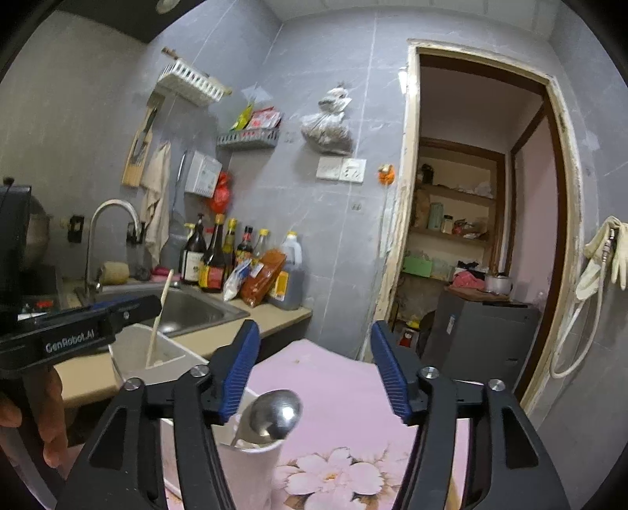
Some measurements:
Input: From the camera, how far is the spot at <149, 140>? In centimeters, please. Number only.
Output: 61.3
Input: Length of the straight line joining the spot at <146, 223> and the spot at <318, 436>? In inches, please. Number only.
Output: 31.4
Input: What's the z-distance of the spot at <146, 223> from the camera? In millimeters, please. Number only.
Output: 678
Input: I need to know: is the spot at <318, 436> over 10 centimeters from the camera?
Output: yes
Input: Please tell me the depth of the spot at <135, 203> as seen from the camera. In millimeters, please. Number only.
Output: 646
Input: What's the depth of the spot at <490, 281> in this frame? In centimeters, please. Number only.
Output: 117.5
